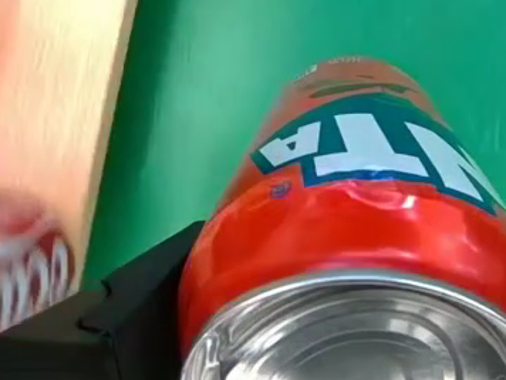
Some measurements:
<question>Up-down offset from the TCP line to the orange Fanta can seen at column 370, row 201, per the wrist camera? Reply in plain English.</question>
<answer>Moving 2.9 cm up aligns it.</answer>
